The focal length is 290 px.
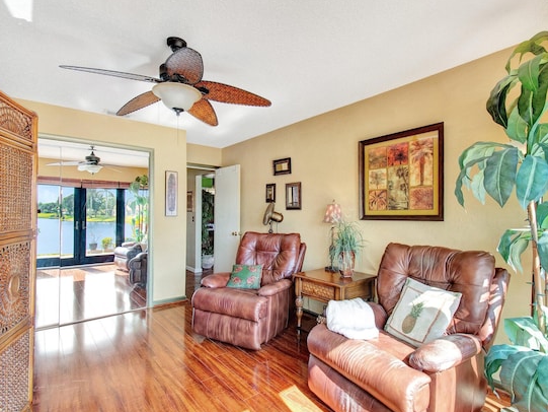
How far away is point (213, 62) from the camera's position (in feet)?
7.72

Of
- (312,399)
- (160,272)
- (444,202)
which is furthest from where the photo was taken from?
(160,272)

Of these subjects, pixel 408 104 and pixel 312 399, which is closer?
pixel 312 399

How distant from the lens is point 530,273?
78.3 inches

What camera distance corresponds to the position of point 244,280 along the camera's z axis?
123 inches

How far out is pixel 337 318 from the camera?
6.58 feet

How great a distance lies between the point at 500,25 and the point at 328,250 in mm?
2447

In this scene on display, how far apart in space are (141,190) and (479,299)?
160 inches

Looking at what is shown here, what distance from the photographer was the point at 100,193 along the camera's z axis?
390cm

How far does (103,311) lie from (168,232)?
1.26m

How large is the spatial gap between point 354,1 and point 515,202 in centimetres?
177

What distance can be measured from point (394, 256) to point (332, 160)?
4.80 feet

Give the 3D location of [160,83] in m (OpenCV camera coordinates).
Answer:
(-0.75, -0.81, 1.93)

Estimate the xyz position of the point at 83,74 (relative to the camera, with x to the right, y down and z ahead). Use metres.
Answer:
(-1.69, -1.17, 2.62)

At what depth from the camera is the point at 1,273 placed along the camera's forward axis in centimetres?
144

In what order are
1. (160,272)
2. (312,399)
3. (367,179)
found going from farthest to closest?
(160,272) → (367,179) → (312,399)

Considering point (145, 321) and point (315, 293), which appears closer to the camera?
point (315, 293)

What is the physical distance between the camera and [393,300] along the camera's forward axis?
7.20 ft

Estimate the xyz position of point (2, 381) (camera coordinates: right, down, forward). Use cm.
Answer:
(-132, 85, 142)

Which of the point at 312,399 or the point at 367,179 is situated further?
the point at 367,179

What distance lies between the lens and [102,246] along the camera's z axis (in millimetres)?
3931

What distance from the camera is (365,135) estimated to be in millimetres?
3034

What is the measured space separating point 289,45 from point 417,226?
189cm
